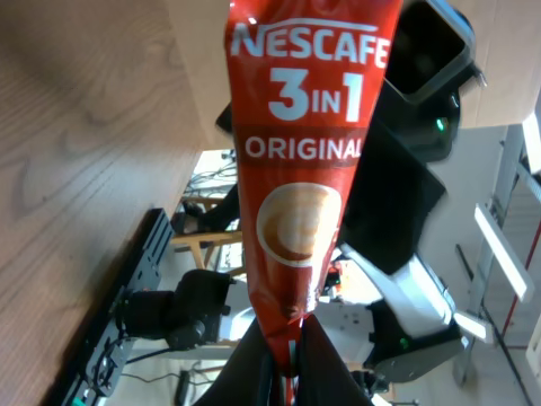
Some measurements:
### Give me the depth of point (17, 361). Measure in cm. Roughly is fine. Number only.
36

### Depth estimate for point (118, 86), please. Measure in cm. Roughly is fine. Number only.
58

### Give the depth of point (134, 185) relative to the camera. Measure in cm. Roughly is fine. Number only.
60

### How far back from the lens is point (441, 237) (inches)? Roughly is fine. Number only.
170

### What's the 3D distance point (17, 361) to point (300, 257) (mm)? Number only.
415

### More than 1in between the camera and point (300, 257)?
yes

